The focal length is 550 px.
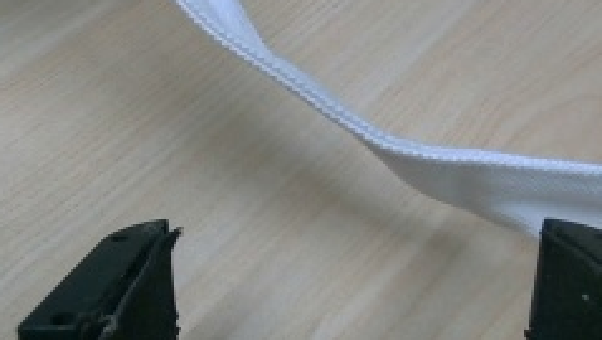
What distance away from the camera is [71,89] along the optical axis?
0.498 feet

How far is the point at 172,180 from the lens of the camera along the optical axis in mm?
137

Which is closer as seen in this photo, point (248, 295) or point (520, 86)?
point (248, 295)

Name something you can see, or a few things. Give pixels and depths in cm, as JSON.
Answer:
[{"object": "strap", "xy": [482, 170], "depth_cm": 11.8}]

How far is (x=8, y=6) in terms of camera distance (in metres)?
0.17

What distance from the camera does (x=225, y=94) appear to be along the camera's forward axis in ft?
0.50

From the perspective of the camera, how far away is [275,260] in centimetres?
12.6

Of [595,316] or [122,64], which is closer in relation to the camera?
[595,316]

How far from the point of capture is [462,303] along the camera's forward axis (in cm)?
12.2

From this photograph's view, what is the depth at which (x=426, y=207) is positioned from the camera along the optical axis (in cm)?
13.6

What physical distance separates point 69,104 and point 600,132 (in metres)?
0.15

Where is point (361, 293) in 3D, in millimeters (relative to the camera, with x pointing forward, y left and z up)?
(122, -14, -28)

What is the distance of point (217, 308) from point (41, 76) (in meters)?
0.09

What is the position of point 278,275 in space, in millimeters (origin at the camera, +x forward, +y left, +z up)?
(124, 5, -24)

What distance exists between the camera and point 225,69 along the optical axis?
158mm

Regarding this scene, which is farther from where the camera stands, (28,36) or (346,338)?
(28,36)

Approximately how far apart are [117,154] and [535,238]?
10.6cm

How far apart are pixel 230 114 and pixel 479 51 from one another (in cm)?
7.7
